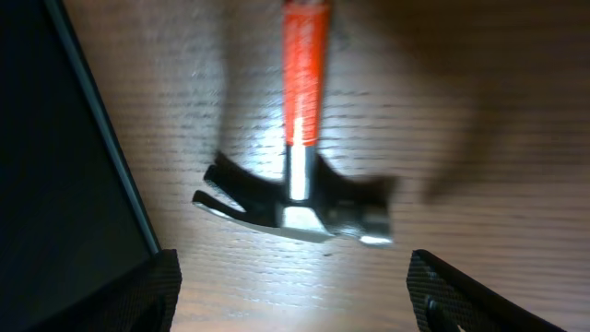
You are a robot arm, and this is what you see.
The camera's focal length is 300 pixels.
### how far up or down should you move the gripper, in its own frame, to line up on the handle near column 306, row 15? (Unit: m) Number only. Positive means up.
0.074

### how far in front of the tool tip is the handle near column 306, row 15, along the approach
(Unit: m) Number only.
0.006

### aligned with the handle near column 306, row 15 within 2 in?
No

